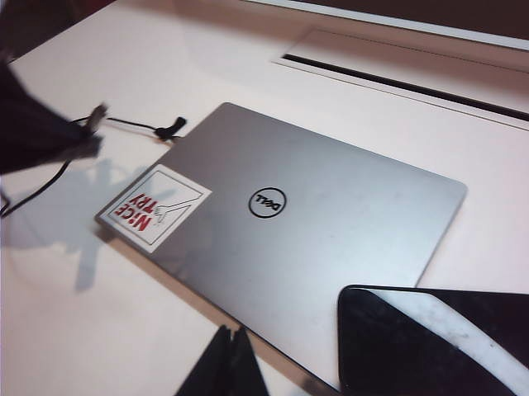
| forward distance from the fingertips along the tool axis to the black phone | 0.120 meters |
| finger-to-silver Dell laptop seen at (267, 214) gap | 0.286 meters |
| L/R of the black phone w.r.t. gripper | right |
